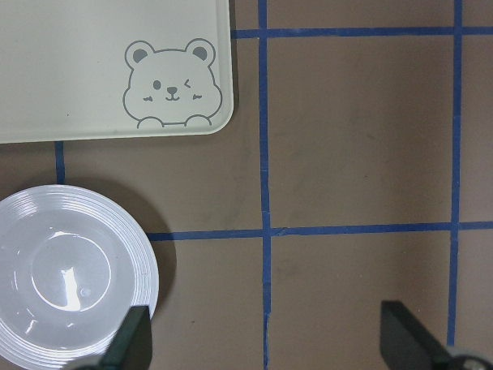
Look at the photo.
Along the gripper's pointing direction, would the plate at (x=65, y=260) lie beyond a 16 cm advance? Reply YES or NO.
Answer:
YES
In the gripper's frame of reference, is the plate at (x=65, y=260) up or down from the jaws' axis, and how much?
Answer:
7.7 cm down
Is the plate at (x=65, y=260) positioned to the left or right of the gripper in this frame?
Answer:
left
